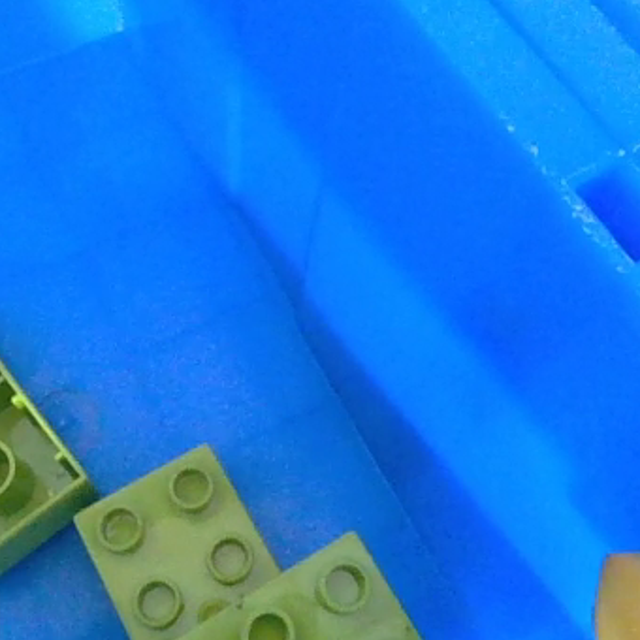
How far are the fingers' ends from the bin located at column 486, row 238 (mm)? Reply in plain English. Straight-line range from the fingertips to the bin located at column 486, row 238: 52 mm.
